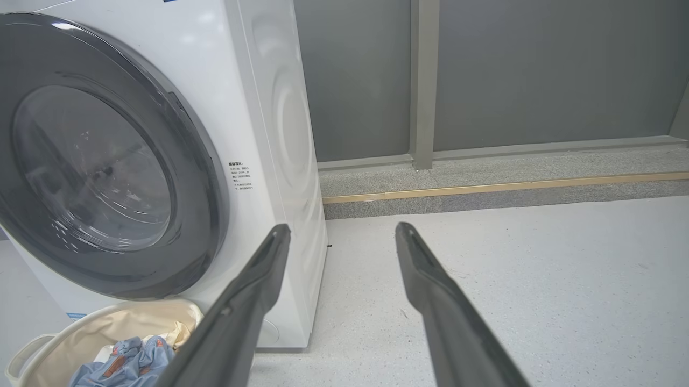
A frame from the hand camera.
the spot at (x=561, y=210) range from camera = 104.6 cm
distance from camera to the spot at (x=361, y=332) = 67.0 cm
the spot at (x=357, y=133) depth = 133.9 cm
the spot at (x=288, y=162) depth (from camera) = 56.5 cm
